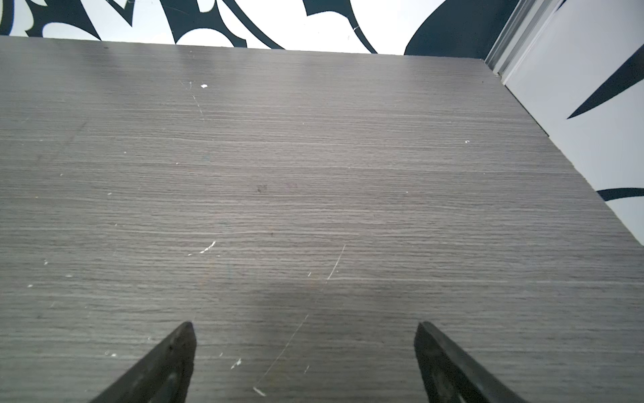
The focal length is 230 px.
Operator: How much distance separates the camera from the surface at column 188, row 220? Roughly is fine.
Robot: Close to 18 centimeters.
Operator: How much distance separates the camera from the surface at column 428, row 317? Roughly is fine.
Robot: It's about 14 centimeters away.
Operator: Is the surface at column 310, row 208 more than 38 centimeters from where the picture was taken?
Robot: No
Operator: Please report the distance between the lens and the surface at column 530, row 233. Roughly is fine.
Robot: Maybe 18 centimeters.
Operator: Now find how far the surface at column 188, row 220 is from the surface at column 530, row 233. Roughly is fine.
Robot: About 27 centimeters apart.
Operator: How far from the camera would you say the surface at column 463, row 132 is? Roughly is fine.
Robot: Close to 25 centimeters.
